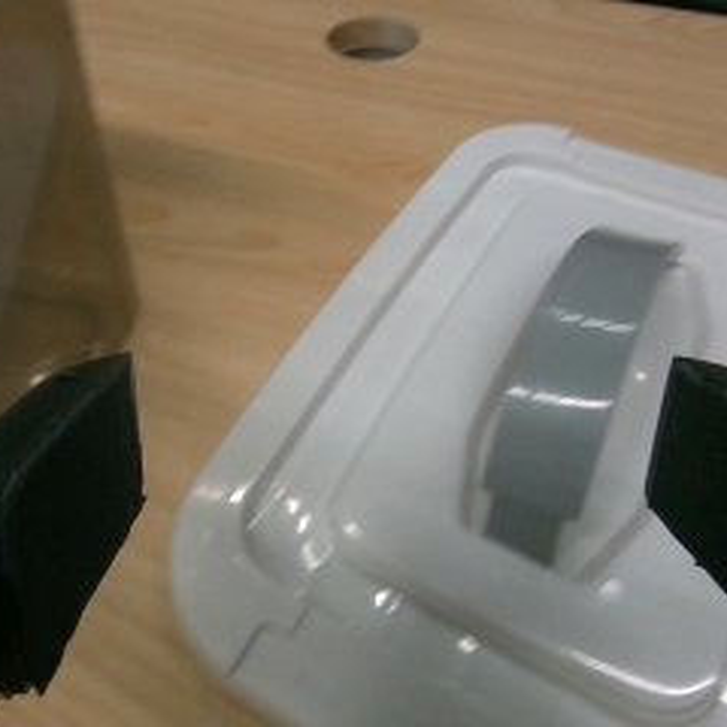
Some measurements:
Printing this photo line by line beginning at the top, would the grey handle start printing earlier than the lid? -> Yes
Were the grey handle swapped with the lid, would the grey handle move toward the right side of the frame? -> No
Would taping a card over the left half of the image leave the grey handle mostly uncovered? -> Yes
If y coordinates were measured upward from the bottom edge of the photo, which of the grey handle or the lid would have the larger y? -> The grey handle
